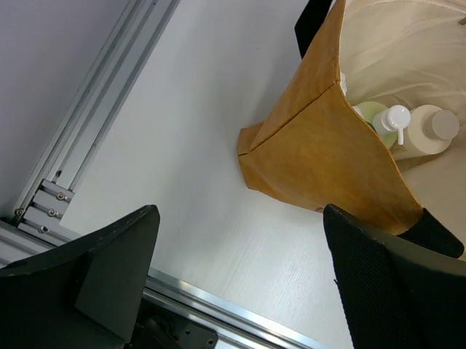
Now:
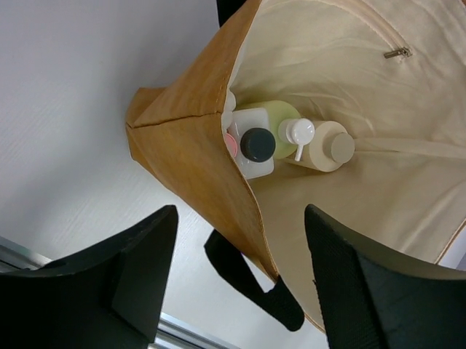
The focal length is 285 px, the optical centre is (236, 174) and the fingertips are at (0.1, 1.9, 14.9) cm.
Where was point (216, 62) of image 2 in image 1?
[320, 59]
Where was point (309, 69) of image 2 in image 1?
[387, 65]
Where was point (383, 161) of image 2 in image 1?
out of view
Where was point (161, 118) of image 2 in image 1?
[279, 124]
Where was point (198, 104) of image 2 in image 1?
[316, 87]
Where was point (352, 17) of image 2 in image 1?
[416, 3]
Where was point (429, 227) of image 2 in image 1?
out of view
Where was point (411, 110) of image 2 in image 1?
out of view
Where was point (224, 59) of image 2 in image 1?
[328, 51]
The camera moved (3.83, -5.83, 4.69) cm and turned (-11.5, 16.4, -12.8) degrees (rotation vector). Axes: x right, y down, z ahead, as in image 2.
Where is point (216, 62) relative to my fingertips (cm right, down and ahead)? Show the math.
Match in image 1: (320, 59)
Lens distortion: small
Without the rotation = (320, 59) rotated by (11.5, -16.4, 12.8) degrees = (271, 9)
Disparity in x = 271 − 216 = 55 px
Pixels from centre = 271 − 236 = 35 px
Depth = (focal length × move right − pixels from centre × move ahead) / disparity = (285 × 3.83 − 35 × 4.69) / 55 = (1091.55 − 164.15) / 55 = 927.4 / 55 = 16.9 cm
Right of the camera = (x − centre x) × depth / focal length = (216 − 236) × 16.9 / 285 = -1.2 cm
Down from the camera = (y − centre y) × depth / focal length = (62 − 174) × 16.9 / 285 = -6.6 cm
Offset = (right, down, depth) − fingertips = (-1.2, -6.6, 16.9) − (0.1, 1.9, 14.9) = (-1.3, -8.5, 2.0) cm
If I closed now, would that point be between the fingertips? no
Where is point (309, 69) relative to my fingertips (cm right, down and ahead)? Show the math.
Match in image 1: (387, 65)
Lens distortion: small
Without the rotation = (387, 65) rotated by (11.5, -16.4, 12.8) degrees = (328, 39)
Disparity in y = 39 − 69 = -30 px
Pixels from centre = 39 − 174 = -135 px
Depth = (focal length × move down − pixels from centre × move ahead) / disparity = (285 × (-5.83) − (-135) × 4.69) / (-30) = (-1661.55 − (-633.15)) / (-30) = -1028.4 / (-30) = 34.3 cm
Right of the camera ≈ 8.8 cm
Down from the camera ≈ -12.8 cm
Offset = (right, down, depth) − fingertips = (8.8, -12.8, 34.3) − (0.1, 1.9, 14.9) = (8.7, -14.7, 19.4) cm
If I closed now, would that point be between the fingertips? no
